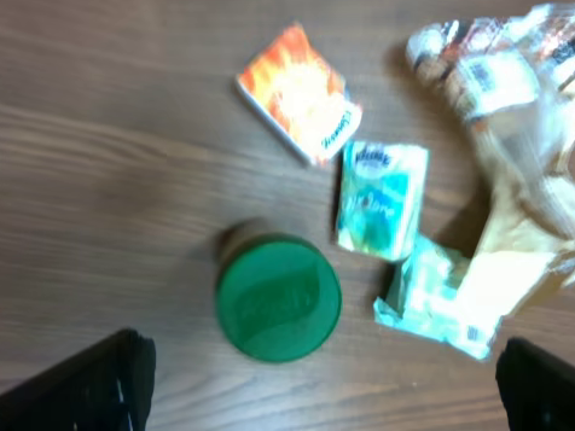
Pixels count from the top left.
aligned with the green wipes packet located at [384, 167] within 2.1 centimetres? -> No.
Does reaching the green-lidded jar located at [279, 297] mean moving the hand left or right? -> Left.
Along the gripper's forward direction, how far do the fingertips have left to the green wipes packet located at [384, 167] (cm)? No need to be exact. Say it as you would aloud. -> Seventeen centimetres.
